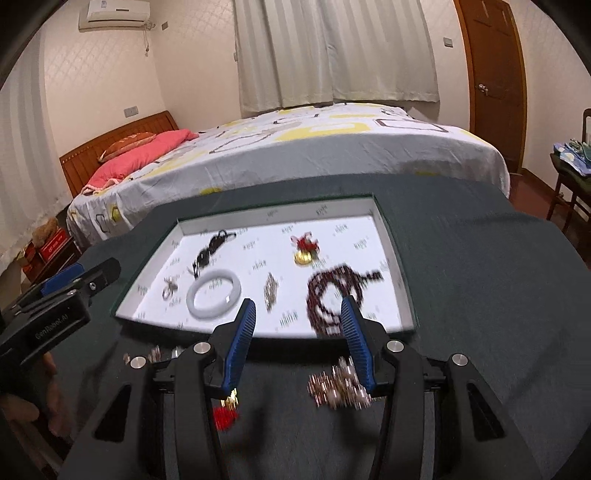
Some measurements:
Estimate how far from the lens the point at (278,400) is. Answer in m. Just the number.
0.147

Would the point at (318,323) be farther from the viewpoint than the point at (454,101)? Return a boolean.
false

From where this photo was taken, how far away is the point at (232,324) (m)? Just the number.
0.094

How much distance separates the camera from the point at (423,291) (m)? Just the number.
0.200

